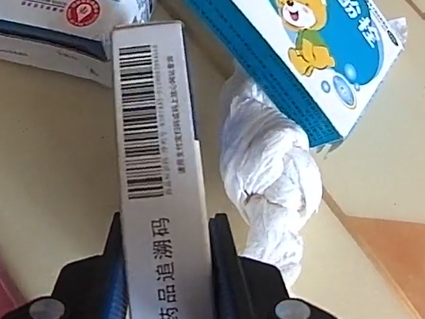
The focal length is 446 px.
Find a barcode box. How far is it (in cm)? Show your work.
Location: (158, 163)
Opposite edges: (120, 193), (204, 186)
Span in pixels = √((204 - 120)² + (193 - 186)²) = 84 px
Real span ≈ 2.0 cm
Depth = focal length · real span / span in pixels = 446 · 2.0 / 84 = 10.6 cm
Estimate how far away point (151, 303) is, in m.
0.096
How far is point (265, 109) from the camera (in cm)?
14.0
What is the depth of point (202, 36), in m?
0.185
